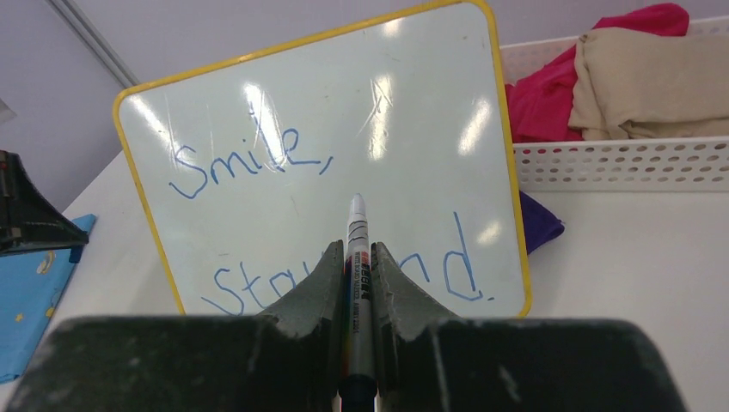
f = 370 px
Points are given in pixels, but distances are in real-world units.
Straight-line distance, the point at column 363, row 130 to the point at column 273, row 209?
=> Around 0.110 m.
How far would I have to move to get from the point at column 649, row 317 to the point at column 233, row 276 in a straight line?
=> Around 0.385 m.
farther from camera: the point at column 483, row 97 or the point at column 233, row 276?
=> The point at column 233, row 276.
